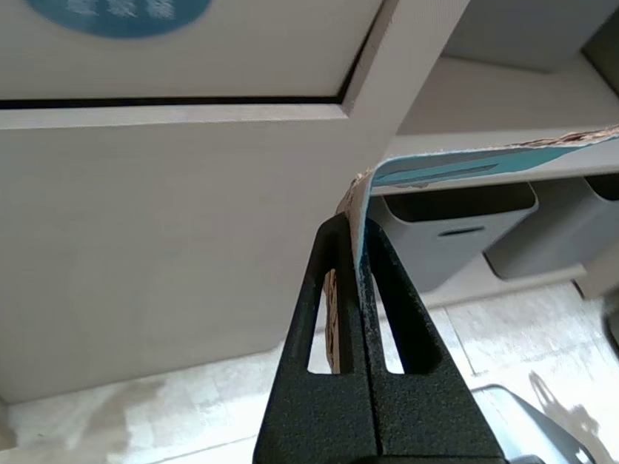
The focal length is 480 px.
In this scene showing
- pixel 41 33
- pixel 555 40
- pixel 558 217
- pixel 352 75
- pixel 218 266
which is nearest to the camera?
pixel 41 33

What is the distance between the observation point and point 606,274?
1.040m

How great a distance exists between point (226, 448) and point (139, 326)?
0.277 metres

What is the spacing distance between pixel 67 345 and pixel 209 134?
15.14 inches

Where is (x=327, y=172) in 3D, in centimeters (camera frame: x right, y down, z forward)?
(1.5, -5.2, 42.6)

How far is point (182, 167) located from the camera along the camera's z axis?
366 millimetres

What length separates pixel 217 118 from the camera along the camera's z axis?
0.337 metres

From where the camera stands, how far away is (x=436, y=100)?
60.2cm

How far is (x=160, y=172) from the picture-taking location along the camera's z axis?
1.192ft

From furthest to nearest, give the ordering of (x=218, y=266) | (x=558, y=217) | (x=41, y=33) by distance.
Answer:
1. (x=558, y=217)
2. (x=218, y=266)
3. (x=41, y=33)

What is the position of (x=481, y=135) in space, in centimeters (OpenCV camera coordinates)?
(20.8, -11.7, 58.9)

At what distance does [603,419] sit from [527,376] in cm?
17.7

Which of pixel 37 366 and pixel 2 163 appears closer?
pixel 2 163

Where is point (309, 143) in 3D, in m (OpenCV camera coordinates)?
(-0.001, -0.069, 0.385)

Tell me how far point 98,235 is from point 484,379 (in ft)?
2.538

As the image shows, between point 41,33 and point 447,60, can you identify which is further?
point 447,60

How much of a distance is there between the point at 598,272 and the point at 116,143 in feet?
3.514

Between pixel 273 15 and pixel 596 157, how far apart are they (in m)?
0.532

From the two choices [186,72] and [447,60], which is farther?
[447,60]

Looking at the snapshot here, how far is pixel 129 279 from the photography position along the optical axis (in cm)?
48.2

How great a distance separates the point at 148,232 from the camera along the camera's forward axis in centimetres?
42.5

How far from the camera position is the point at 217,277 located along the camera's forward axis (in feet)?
1.739

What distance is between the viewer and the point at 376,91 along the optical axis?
357 mm
